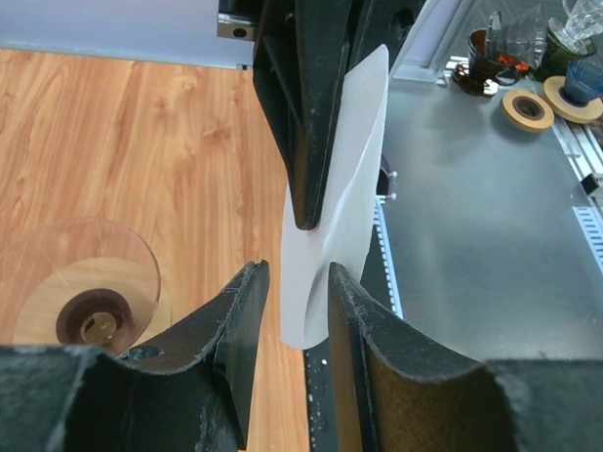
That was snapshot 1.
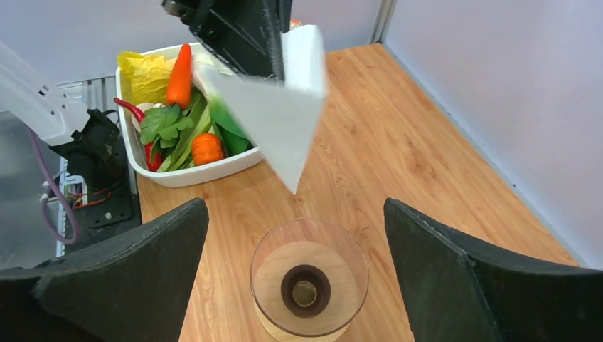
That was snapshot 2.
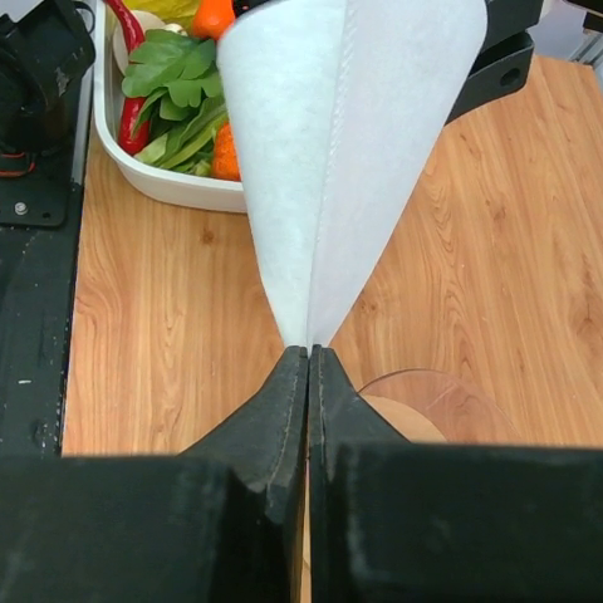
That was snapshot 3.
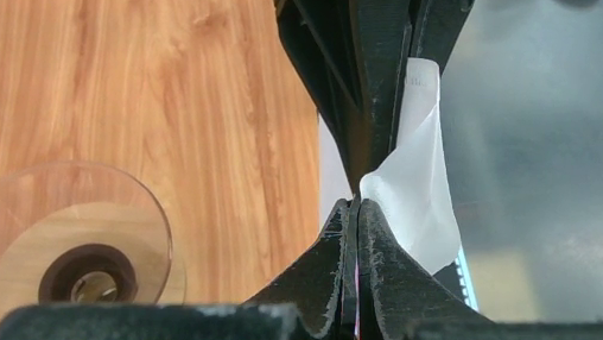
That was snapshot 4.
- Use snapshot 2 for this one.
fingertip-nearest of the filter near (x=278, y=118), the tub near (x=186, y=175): the filter
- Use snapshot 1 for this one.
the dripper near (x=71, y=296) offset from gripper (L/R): 19cm left
